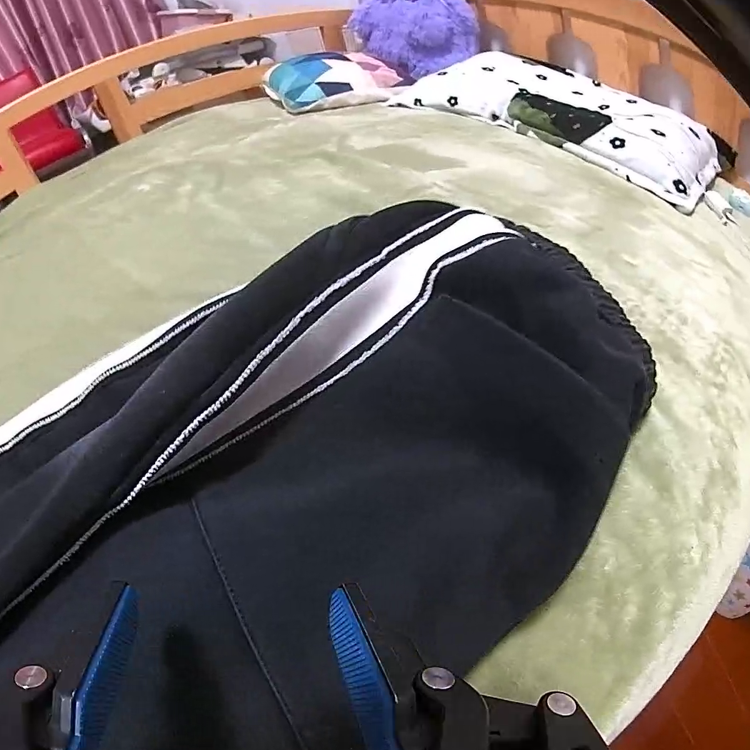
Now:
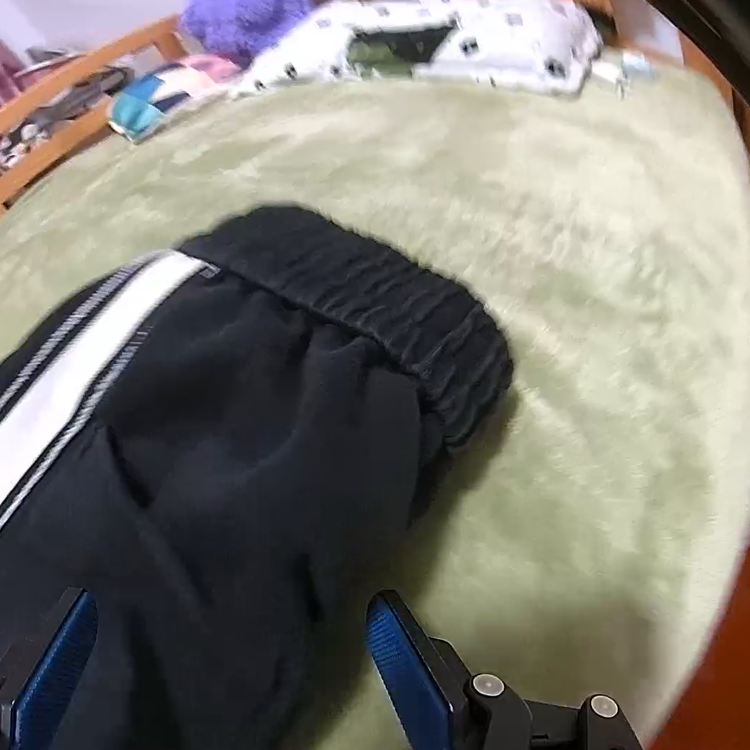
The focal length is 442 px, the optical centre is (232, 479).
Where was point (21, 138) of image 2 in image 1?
[151, 73]
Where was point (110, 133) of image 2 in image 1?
[256, 97]
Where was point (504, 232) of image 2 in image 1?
[637, 301]
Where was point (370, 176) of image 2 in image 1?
[543, 224]
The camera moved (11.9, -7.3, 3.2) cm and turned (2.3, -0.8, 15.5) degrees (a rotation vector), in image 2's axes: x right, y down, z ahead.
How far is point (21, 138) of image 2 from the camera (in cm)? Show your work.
Same point in image 1: (151, 73)
Lens distortion: too large to triangulate
Estimated depth ≈ 124.0 cm
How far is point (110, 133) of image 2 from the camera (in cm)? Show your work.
Same point in image 1: (256, 97)
Lens distortion: too large to triangulate
Estimated depth ≈ 82.8 cm
